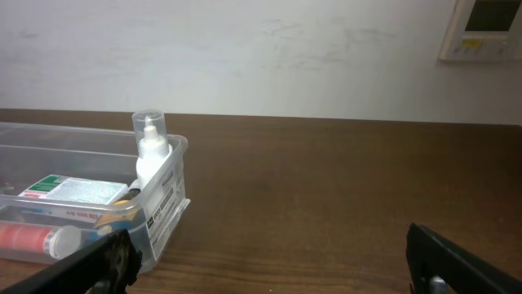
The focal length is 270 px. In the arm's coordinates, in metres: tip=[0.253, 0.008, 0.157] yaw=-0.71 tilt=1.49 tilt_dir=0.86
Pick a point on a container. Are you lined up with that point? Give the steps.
Container: at (44, 150)
Where the gripper would land if lowered vertically: below the image
Offset right in the image ~ -0.296 m
Offset up in the image ~ 0.246 m
Image right, in the arm's axes = (cos(yaw), sin(yaw)) = (cos(-0.71), sin(-0.71)) = (0.758, -0.652)
Image up, in the arm's axes = (-sin(yaw), cos(yaw)) = (0.652, 0.758)
Move = offset right * image right + offset up * image up = -0.296 * (0.758, -0.652) + 0.246 * (0.652, 0.758) = (-0.064, 0.379) m
Goal = tip + move = (0.253, 0.008) + (-0.064, 0.379) = (0.189, 0.387) m
Length of the move = sqrt((-0.064)**2 + 0.379**2) = 0.384 m
Lined up (within 0.02 m)? 0.384 >= 0.02, so no
